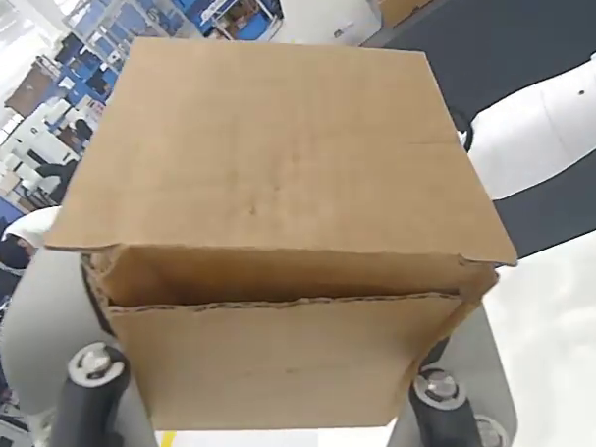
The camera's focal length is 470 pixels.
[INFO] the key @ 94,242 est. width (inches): Key not found
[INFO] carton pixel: 267,188
